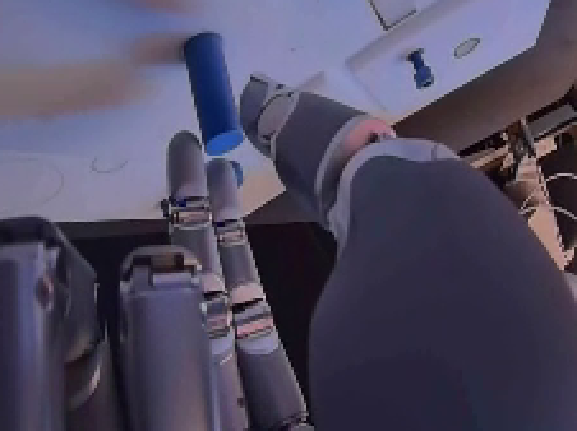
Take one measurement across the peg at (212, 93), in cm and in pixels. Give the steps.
Real span ≈ 4.3 cm
Edges: (198, 34), (226, 153)
Span in the image = √((226 - 198)² + (153 - 34)²) = 122 px
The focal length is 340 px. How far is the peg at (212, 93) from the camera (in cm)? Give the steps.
Depth = focal length × real span / span in the image = 340 × 4.3 / 122 = 12.0 cm
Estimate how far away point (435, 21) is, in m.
0.184
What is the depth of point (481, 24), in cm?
20.2
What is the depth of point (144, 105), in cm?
16.4
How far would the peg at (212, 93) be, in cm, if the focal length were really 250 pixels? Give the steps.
Depth = focal length × real span / span in the image = 250 × 4.3 / 122 = 8.8 cm
